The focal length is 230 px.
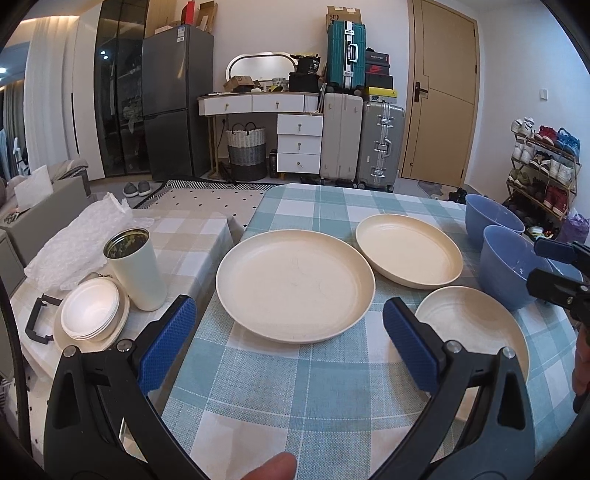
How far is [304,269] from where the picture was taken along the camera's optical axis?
0.360 m

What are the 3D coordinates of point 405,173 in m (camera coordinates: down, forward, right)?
(-0.774, 2.674, 1.599)

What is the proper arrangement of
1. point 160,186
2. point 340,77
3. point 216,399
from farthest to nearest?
point 160,186 > point 340,77 > point 216,399

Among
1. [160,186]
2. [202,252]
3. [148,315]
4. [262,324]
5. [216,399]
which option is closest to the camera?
[216,399]

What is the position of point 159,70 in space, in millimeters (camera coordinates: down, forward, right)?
(-1744, 1679, -1383)

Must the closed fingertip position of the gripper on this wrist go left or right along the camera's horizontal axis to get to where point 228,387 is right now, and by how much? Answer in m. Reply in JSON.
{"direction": "left", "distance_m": 0.061}

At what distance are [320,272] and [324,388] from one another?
0.621 ft

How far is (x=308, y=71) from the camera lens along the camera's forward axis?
1.729 m

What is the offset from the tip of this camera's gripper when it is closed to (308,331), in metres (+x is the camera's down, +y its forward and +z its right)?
(0.088, 0.124, 0.027)

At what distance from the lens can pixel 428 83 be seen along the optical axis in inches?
76.92

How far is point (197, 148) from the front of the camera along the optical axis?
2187 mm

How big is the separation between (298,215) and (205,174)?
2227mm

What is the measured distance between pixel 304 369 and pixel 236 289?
155mm

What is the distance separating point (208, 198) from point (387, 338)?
2.010 meters

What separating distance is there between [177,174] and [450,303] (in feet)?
8.653

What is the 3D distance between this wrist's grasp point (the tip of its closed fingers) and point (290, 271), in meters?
0.227

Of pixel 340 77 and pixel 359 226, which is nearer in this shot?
pixel 359 226

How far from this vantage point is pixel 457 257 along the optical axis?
0.347m

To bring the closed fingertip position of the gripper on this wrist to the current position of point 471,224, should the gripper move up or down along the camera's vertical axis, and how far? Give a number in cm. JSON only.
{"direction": "up", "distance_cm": 5.1}

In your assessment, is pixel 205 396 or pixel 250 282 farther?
pixel 250 282

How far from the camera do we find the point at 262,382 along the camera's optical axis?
195 mm

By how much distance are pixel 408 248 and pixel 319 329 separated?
271 millimetres

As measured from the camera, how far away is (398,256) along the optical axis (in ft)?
1.286

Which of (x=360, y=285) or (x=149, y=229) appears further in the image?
(x=149, y=229)

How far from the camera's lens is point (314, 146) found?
81.67 inches

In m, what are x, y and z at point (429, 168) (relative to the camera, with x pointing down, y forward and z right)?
(-0.858, 2.558, 1.961)

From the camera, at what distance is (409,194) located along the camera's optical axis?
2273 mm
